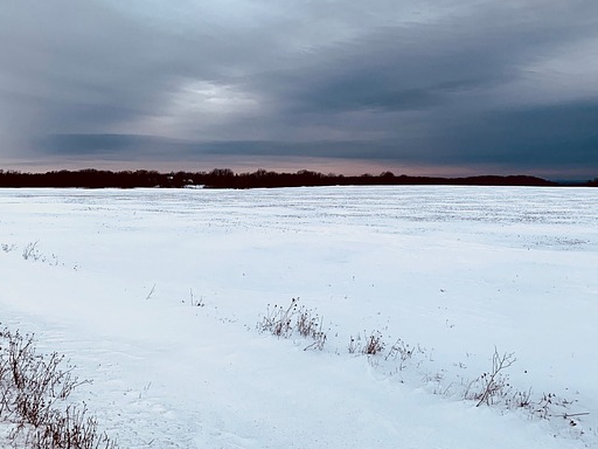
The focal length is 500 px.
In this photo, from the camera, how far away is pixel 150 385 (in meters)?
8.15

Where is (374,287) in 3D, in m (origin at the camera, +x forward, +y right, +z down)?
(18.44, 2.76, 2.27)

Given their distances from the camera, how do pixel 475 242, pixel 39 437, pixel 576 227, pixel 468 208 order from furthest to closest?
pixel 468 208, pixel 576 227, pixel 475 242, pixel 39 437

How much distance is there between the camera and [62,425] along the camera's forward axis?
19.8 feet

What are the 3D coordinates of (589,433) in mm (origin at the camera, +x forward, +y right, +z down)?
(7964, 4553, 3261)

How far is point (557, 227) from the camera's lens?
35.0 m

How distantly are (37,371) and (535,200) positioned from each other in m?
67.4

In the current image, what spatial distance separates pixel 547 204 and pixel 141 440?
6165cm

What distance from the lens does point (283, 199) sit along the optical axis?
71.2 metres

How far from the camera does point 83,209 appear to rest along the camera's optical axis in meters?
47.2

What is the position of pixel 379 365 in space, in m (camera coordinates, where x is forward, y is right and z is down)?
(10.24, 1.62, 2.82)

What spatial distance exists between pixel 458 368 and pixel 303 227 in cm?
2461

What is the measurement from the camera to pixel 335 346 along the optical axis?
11550mm

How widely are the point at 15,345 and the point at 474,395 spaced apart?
8.26 meters

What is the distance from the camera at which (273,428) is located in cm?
708

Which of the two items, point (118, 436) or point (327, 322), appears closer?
point (118, 436)

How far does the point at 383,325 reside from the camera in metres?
13.7

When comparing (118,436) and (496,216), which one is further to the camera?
(496,216)

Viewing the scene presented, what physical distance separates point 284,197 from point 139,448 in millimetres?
71807

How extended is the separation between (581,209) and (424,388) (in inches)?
1917

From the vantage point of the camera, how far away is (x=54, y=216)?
39.3m

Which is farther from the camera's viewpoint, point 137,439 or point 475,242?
point 475,242

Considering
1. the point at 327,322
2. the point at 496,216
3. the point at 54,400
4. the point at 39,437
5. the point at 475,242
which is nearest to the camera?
the point at 39,437
